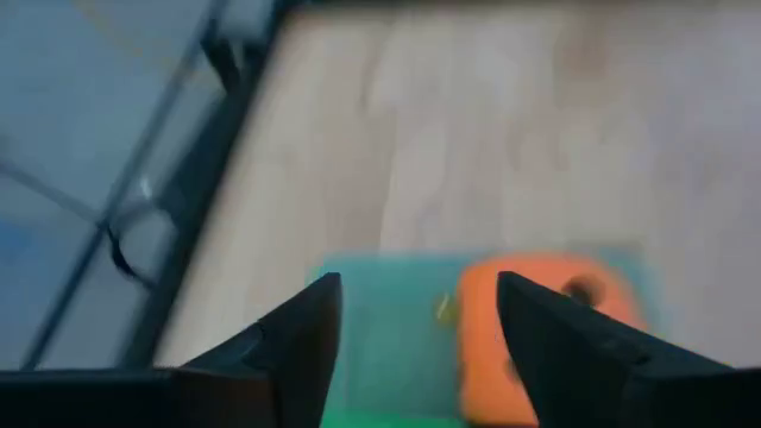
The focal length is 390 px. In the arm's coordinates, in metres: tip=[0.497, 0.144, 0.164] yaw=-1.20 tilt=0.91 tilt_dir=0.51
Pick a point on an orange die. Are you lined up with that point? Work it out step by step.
Orange die: at (485, 345)
Spot straight below the gripper: (445, 376)
Gap right in the image: about 0.021 m
Gap up in the image: about -0.001 m
Image right, in the arm's axes = (cos(yaw), sin(yaw)) = (cos(-1.20), sin(-1.20)) = (0.362, -0.932)
Image up, in the arm's axes = (-sin(yaw), cos(yaw)) = (0.932, 0.362)
Move = gap right * image right + gap up * image up = 0.021 * (0.362, -0.932) + (-0.001) * (0.932, 0.362) = (0.007, -0.020) m
Goal = tip + move = (0.497, 0.144) + (0.007, -0.020) = (0.504, 0.124) m
Length of the move = sqrt(0.007^2 + (-0.020)^2) = 0.021 m
Lined up (within 0.02 m)? 0.021 >= 0.02, so no
